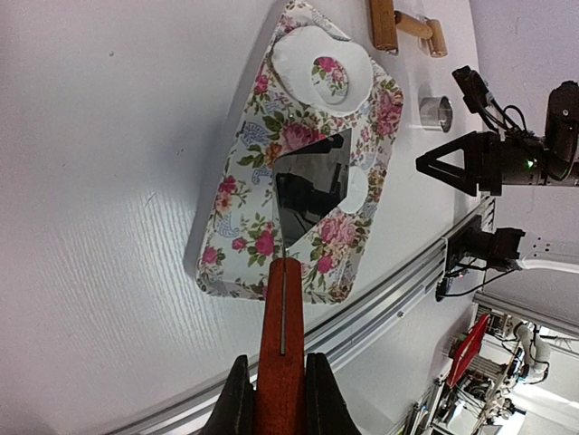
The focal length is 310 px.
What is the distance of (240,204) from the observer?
27.5 centimetres

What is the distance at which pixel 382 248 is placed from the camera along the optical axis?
0.429 m

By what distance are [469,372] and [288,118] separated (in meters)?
3.405

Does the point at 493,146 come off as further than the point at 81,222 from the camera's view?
Yes

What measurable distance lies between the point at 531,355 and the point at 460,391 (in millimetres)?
1529

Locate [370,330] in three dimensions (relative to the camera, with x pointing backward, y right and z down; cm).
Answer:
(-43.2, 13.5, 17.9)

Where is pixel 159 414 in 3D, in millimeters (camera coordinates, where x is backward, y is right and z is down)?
(-256, -127, 210)

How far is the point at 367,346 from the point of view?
0.436 m

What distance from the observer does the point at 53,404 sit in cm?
19.0

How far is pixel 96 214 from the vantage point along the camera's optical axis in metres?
0.203

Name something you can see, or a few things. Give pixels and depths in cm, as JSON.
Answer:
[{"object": "holed dough", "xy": [294, 59], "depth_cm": 26.8}, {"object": "spatula", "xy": [312, 181], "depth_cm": 21.6}]

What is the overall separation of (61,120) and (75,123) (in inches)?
0.43

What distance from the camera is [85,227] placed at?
200 mm

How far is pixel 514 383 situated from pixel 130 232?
3432mm

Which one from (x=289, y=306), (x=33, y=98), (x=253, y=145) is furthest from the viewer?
(x=253, y=145)

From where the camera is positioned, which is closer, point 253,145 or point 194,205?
point 194,205

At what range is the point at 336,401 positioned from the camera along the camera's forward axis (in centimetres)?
6.5

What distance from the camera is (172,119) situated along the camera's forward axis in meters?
0.226
